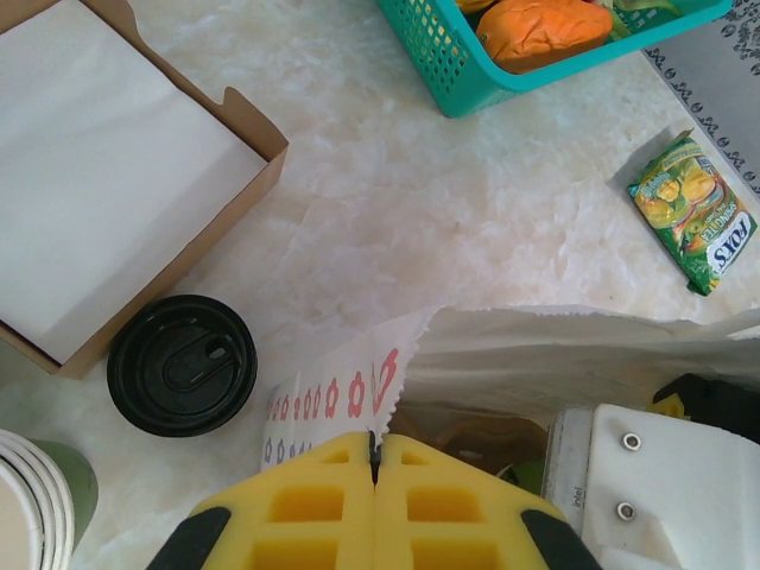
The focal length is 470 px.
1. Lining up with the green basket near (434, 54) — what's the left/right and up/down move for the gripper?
Right by 5.1 centimetres / up by 7.8 centimetres.
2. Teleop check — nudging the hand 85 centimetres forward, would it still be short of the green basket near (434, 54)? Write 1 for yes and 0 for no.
0
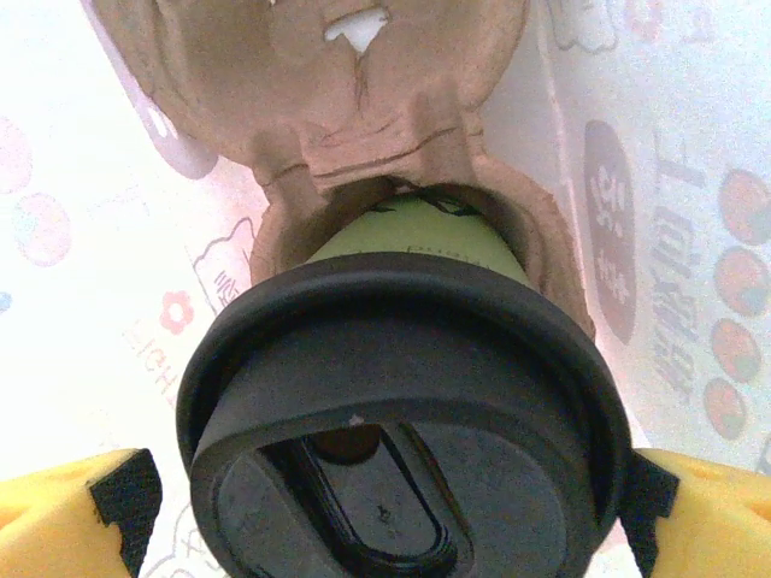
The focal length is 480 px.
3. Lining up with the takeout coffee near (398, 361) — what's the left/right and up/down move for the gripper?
Right by 0.1 centimetres / up by 3.1 centimetres.
